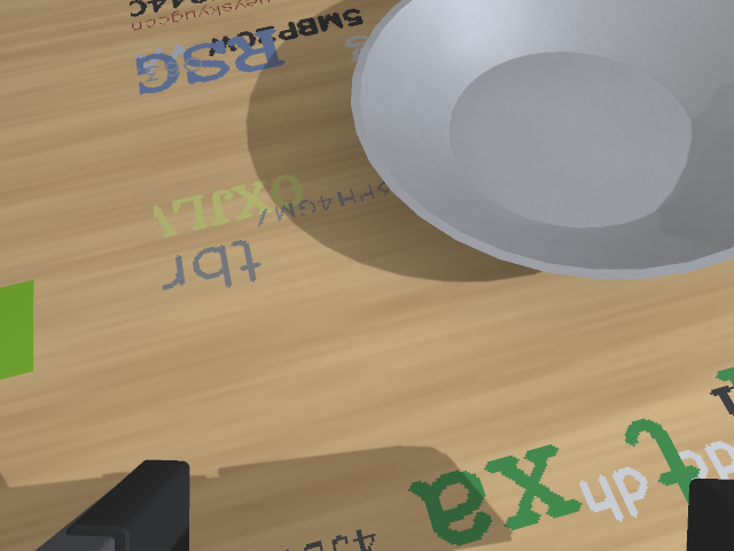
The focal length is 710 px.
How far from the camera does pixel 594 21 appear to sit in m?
0.264

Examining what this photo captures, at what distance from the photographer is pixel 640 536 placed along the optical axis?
173mm

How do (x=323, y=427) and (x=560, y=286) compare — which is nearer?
(x=323, y=427)

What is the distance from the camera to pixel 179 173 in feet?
0.811

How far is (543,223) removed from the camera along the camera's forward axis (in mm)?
221

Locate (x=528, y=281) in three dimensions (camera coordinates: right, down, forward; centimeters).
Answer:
(4.9, 0.2, 21.5)

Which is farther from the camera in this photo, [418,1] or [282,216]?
[418,1]

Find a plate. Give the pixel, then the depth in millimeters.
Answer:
(559, 129), 243 millimeters

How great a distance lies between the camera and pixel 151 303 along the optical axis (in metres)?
0.218

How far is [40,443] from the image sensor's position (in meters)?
0.195

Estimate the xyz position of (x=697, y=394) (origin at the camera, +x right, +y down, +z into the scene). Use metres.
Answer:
(0.089, 0.032, 0.192)

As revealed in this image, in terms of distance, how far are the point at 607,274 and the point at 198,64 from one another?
0.178 meters

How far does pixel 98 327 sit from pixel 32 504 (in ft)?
0.174

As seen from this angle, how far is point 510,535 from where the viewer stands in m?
0.175

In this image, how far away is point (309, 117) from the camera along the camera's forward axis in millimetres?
259

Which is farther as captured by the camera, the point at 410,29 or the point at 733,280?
the point at 410,29

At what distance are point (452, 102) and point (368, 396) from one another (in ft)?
0.373

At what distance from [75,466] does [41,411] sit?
0.068 ft
